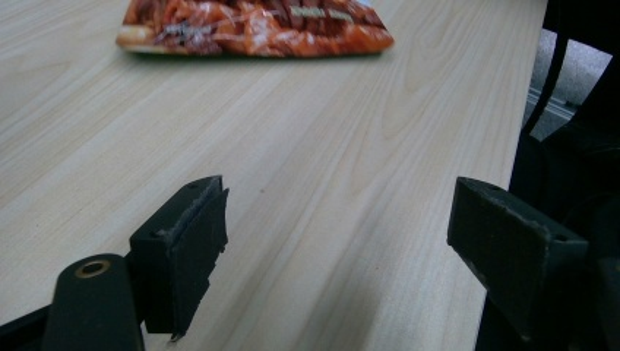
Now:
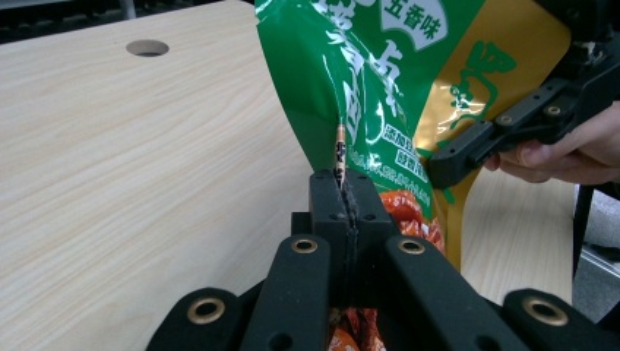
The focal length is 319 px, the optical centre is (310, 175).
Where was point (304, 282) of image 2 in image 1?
on the gripper
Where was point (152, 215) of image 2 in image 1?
out of view
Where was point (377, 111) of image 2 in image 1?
out of view
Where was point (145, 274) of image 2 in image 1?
[56, 35]
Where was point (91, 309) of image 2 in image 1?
out of view
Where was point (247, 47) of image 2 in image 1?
out of view
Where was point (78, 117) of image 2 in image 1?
out of view
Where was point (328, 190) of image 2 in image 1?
on the gripper
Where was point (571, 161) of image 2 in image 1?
out of view
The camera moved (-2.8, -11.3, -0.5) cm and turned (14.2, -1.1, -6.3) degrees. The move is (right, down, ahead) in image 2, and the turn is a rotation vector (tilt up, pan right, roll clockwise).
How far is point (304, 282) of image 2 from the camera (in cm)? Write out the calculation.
Match in image 1: it moves with the camera, so can't triangulate
Depth ≈ 5.9 cm
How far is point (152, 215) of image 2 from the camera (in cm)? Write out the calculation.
Match in image 1: out of view, so can't triangulate
Depth ≈ 23.6 cm
